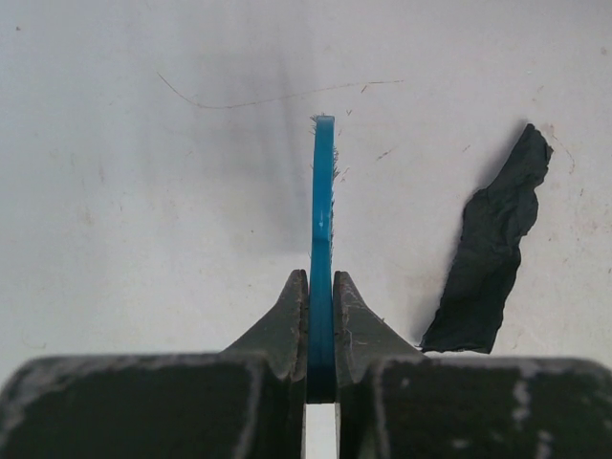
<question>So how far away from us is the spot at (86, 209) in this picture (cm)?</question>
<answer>28.4</answer>
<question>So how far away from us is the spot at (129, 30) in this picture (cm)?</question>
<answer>28.0</answer>
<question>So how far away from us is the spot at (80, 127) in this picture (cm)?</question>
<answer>28.2</answer>
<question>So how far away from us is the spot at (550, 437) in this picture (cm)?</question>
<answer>3.0</answer>
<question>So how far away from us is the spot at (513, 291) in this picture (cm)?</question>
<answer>29.0</answer>
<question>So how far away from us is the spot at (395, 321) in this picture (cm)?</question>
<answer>29.0</answer>
